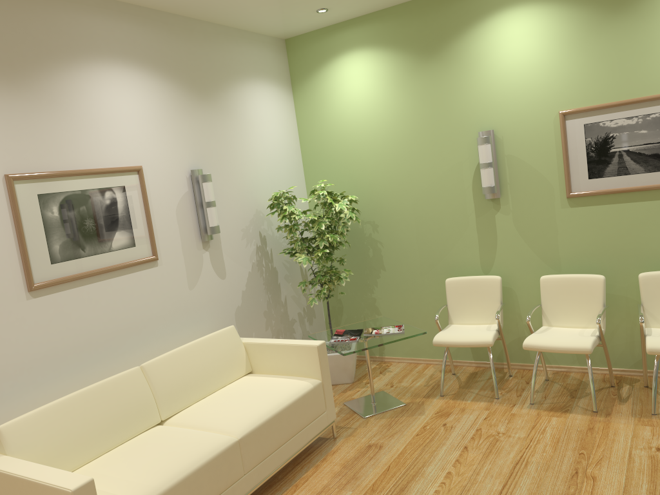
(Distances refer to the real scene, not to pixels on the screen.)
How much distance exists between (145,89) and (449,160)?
262cm

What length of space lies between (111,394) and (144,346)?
0.69 metres

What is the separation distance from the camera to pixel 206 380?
4013mm

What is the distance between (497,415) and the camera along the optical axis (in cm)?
424

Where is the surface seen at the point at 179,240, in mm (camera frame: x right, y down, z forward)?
(-1166, -57, 4427)

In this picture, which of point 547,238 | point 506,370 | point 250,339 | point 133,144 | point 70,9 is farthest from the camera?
point 506,370

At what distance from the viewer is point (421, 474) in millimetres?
3571

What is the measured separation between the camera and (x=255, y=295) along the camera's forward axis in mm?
5161

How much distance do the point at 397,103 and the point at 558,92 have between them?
1.39m

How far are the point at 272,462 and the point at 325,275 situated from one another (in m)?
2.05

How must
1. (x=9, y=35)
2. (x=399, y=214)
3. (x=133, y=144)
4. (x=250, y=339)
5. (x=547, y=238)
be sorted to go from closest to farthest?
(x=9, y=35) < (x=133, y=144) < (x=250, y=339) < (x=547, y=238) < (x=399, y=214)

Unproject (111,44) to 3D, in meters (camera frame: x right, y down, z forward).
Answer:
(-1.52, -1.42, 3.99)

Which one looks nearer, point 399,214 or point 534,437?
point 534,437

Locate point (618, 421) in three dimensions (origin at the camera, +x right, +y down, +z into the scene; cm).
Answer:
(196, 119, 389)

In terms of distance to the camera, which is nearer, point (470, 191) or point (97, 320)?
point (97, 320)

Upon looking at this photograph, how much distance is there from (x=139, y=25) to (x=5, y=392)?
8.78 ft

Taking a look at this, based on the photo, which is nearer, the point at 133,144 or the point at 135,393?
the point at 135,393

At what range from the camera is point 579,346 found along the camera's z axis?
405cm

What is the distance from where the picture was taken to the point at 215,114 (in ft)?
15.9

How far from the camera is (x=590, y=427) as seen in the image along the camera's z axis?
3.87m

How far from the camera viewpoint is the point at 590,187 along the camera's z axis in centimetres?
455

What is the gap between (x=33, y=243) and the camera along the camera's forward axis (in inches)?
135

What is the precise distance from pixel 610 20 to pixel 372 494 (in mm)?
3777
